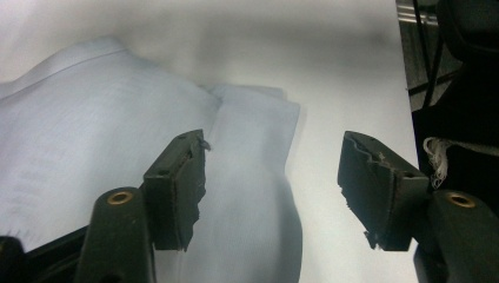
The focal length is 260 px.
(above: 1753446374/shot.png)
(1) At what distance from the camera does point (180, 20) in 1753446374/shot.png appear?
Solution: Roughly 239 mm
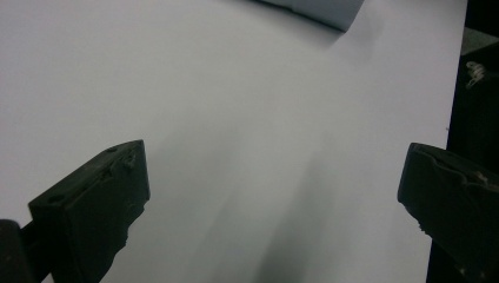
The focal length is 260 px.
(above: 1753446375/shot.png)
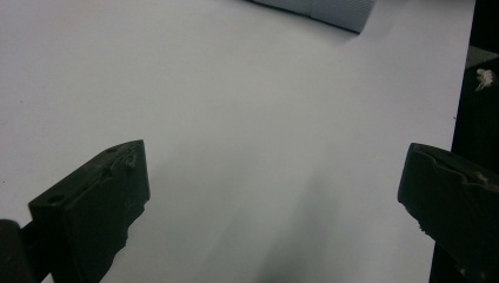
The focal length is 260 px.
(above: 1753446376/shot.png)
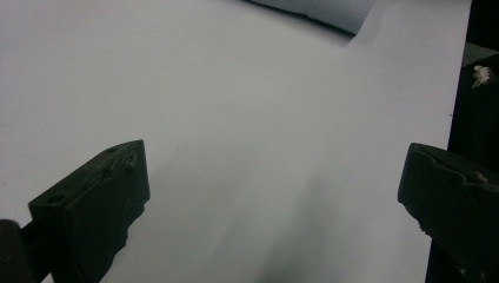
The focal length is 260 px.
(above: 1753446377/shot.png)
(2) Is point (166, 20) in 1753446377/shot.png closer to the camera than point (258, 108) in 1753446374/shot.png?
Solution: Nope
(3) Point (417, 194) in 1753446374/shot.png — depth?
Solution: Roughly 70 mm
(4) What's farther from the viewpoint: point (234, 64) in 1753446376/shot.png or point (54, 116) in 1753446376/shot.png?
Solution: Point (234, 64) in 1753446376/shot.png
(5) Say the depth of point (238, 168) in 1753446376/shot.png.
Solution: Roughly 165 mm
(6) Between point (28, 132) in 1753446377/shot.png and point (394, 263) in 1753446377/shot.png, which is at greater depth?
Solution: Point (28, 132) in 1753446377/shot.png
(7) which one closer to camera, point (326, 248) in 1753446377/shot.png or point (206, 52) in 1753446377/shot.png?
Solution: Point (326, 248) in 1753446377/shot.png
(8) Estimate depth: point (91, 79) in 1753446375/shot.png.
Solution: Roughly 179 mm
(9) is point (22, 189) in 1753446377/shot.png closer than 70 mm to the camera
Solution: Nope
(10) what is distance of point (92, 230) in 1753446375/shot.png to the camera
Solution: Roughly 64 mm
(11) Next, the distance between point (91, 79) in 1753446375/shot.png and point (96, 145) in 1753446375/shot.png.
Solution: Roughly 55 mm
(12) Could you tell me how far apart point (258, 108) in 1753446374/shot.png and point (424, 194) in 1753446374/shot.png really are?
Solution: Roughly 137 mm
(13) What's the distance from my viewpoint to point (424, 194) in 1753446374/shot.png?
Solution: Roughly 70 mm
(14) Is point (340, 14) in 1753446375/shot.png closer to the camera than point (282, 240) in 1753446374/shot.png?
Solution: Nope
